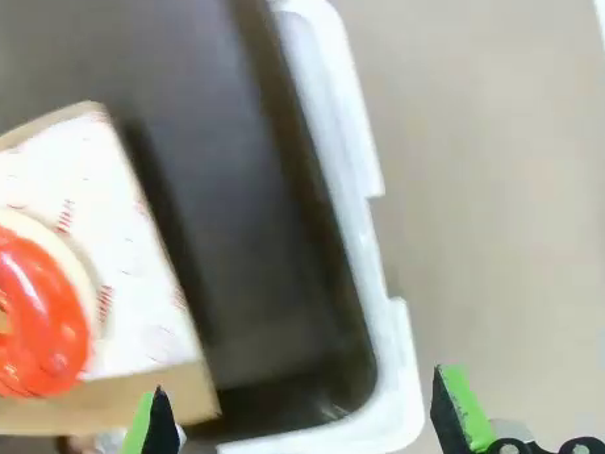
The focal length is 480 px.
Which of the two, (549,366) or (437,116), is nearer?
(437,116)

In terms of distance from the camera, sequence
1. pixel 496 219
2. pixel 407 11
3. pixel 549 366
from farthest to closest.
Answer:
pixel 549 366
pixel 496 219
pixel 407 11

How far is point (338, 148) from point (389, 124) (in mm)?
49

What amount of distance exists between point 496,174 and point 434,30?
0.135 metres

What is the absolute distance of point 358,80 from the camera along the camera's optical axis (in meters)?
0.379

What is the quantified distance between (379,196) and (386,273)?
0.072m

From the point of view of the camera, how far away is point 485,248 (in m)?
0.422

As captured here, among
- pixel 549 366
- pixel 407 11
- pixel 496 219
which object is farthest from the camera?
pixel 549 366

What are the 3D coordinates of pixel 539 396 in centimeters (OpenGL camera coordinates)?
(27.6, -18.9, -47.7)

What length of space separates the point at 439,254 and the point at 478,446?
1.110 ft

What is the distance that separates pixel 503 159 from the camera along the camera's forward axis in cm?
39.5

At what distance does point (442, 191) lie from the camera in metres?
0.407

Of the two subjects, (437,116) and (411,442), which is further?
(411,442)

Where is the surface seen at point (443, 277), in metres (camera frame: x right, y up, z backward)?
(0.133, -0.046, -0.433)

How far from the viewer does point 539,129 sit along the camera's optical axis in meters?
0.385

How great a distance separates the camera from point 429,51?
1.212 ft

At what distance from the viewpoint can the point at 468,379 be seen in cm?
47.0

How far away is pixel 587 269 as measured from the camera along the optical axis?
1.395ft

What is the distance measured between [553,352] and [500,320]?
0.277 feet

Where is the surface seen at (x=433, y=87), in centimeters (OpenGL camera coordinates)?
(11.0, 11.6, -37.9)

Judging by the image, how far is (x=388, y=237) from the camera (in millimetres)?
422

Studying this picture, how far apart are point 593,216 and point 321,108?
11.16 inches

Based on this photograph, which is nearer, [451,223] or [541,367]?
[451,223]
